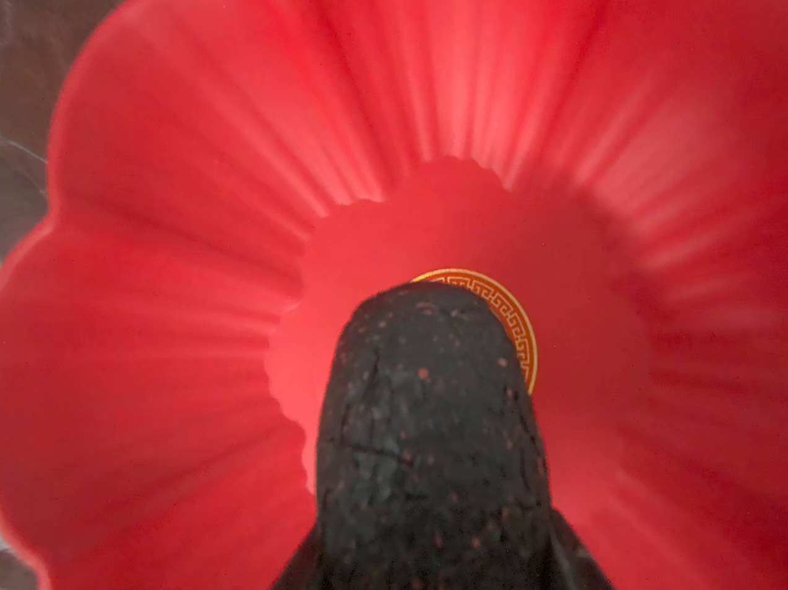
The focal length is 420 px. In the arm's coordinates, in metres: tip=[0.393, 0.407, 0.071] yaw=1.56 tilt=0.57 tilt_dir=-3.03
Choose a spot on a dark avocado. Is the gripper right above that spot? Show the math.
Dark avocado: at (430, 459)
Spot straight below the gripper: (431, 525)
Error right in the picture ≈ 0.002 m
Error up in the picture ≈ 0.021 m
Picture right, in the arm's axes = (cos(yaw), sin(yaw)) = (cos(1.56), sin(1.56)) = (0.011, 1.000)
Picture up, in the arm's axes = (-sin(yaw), cos(yaw)) = (-1.000, 0.011)
Move = error right · picture right + error up · picture up = 0.002 · (0.011, 1.000) + 0.021 · (-1.000, 0.011) = (-0.021, 0.002) m
Target = tip + move = (0.393, 0.407) + (-0.021, 0.002) = (0.372, 0.409) m
Distance to move = √((-0.021)² + 0.002²) = 0.021 m
Lined up (within 0.02 m)? 0.021 ≥ 0.02, so no
